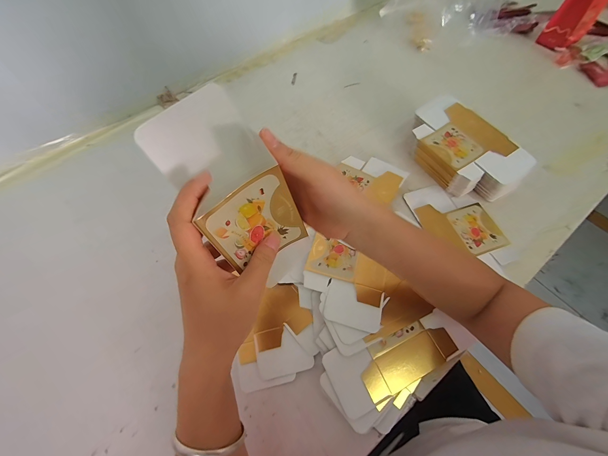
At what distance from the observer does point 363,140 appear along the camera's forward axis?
1.639 feet

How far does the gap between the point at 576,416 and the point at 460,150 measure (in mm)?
343

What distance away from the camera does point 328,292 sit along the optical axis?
33.5cm

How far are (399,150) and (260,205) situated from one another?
0.367 m

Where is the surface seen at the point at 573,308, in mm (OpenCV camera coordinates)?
(1091, 327, 1042)

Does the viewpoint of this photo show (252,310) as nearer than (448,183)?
Yes

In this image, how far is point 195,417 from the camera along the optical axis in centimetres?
18.9

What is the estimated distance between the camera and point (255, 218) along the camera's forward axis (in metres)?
0.201

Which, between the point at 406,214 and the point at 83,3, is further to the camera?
the point at 83,3

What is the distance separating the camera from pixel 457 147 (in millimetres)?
410

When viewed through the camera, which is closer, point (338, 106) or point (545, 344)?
point (545, 344)

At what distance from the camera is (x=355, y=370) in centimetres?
29.4

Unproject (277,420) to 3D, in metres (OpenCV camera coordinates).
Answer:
(-0.031, 0.223, 0.298)

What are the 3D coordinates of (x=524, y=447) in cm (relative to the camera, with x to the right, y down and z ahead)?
(18.3, 18.2, 21.4)

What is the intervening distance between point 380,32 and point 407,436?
83.1 centimetres

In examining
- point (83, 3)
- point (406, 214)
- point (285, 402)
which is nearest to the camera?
point (285, 402)

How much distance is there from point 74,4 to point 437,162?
2.449 feet

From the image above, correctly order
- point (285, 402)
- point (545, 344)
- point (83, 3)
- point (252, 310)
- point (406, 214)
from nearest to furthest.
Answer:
point (252, 310) → point (545, 344) → point (285, 402) → point (406, 214) → point (83, 3)

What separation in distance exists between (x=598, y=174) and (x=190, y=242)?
652 mm

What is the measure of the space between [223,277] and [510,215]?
1.477ft

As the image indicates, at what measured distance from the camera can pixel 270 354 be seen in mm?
325

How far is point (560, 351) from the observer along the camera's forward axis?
0.705 feet

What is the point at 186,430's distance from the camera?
0.191 m
